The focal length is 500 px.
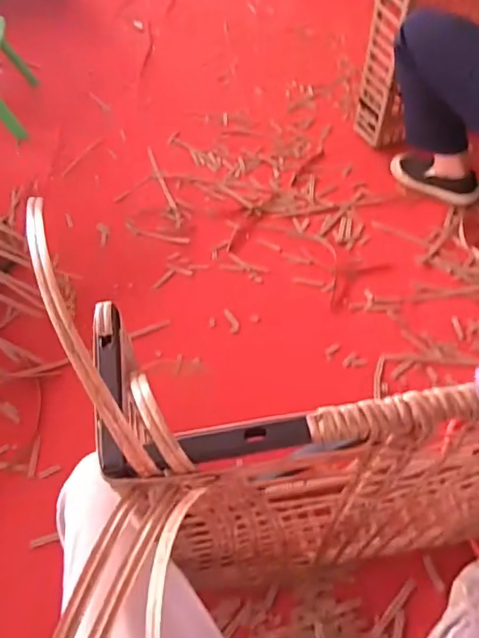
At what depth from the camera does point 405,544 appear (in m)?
0.79

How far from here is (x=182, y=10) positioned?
83.74 inches

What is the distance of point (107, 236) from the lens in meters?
1.29

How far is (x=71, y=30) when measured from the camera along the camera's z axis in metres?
2.20

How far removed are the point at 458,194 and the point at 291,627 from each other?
1.09 metres

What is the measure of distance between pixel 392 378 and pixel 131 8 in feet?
7.13

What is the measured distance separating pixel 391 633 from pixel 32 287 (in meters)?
0.93

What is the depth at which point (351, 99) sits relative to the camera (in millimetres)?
1693

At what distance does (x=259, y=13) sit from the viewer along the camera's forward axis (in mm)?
2056

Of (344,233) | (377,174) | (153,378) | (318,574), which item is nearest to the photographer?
(318,574)

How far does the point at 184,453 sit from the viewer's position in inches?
12.60

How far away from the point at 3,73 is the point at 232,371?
5.153ft

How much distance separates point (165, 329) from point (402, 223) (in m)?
0.68

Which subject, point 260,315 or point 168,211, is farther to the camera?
point 168,211

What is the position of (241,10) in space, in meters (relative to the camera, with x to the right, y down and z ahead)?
(0.006, -1.349, 2.077)

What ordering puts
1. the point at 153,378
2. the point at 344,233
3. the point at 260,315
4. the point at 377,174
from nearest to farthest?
the point at 153,378 < the point at 260,315 < the point at 344,233 < the point at 377,174

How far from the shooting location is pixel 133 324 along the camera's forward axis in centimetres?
109.9

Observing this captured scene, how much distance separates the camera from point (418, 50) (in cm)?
113.8

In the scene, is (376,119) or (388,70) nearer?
(388,70)

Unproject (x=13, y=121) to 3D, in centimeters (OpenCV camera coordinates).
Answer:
(-73.9, -65.2, 153.9)

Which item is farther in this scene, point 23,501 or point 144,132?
point 144,132

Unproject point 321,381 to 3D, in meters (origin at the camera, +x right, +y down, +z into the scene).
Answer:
(0.168, 0.124, 1.083)

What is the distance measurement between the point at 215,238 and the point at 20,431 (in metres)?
0.65
